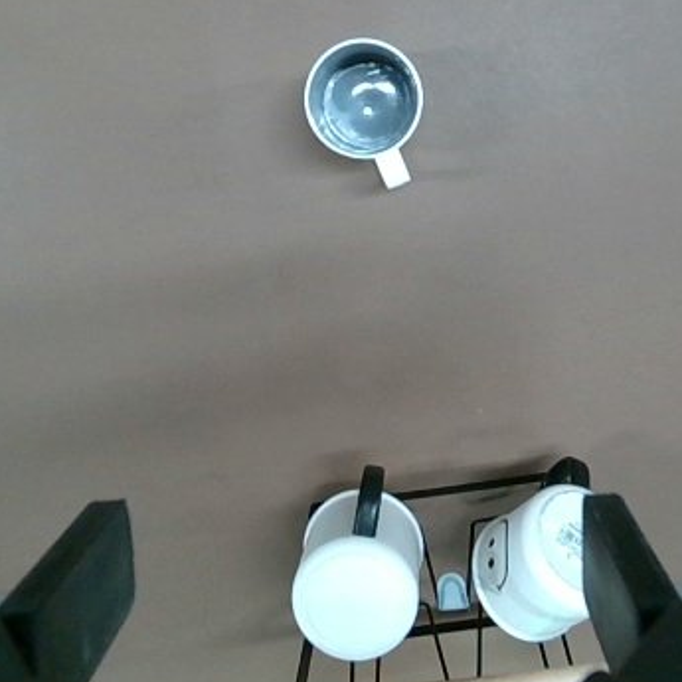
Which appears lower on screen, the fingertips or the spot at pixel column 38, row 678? the spot at pixel column 38, row 678
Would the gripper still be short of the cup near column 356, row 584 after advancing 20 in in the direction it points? nope
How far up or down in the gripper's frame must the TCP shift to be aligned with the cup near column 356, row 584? down 8.6 in
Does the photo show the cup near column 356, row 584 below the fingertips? yep
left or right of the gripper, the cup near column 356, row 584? left
